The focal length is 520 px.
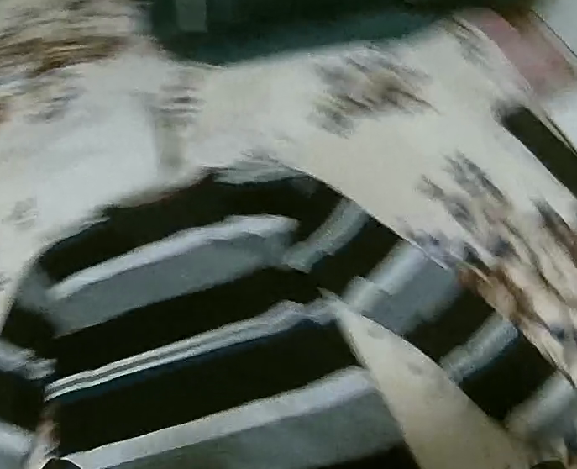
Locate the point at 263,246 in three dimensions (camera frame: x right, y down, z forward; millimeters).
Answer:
(-36, 17, 757)

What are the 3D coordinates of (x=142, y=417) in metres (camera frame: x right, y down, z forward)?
(-0.195, 0.234, 0.639)

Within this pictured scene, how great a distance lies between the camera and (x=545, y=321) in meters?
0.654

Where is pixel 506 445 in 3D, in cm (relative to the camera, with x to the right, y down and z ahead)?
(27.0, 25.3, 56.8)

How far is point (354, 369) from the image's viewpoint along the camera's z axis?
25.46 inches

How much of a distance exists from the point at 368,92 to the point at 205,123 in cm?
29.1

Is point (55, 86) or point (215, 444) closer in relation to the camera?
point (215, 444)

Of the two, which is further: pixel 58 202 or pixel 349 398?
pixel 58 202

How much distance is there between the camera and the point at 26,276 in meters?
0.788

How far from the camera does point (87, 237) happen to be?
802 mm

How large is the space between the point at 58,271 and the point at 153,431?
315 millimetres

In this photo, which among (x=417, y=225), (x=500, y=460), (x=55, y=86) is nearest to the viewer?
(x=500, y=460)

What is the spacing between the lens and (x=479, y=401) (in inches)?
23.77

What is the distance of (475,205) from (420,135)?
15.7cm

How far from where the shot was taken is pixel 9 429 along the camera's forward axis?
0.654 m

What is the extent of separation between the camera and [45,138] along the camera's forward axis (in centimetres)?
95.0

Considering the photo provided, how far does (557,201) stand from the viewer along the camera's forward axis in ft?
2.467

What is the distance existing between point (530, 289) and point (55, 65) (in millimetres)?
1061

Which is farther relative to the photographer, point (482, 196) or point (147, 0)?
point (147, 0)

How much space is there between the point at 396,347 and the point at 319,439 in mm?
156

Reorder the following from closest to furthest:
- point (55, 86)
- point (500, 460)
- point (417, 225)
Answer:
point (500, 460) < point (417, 225) < point (55, 86)

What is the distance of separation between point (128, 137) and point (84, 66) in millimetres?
288

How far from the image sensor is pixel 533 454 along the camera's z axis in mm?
553
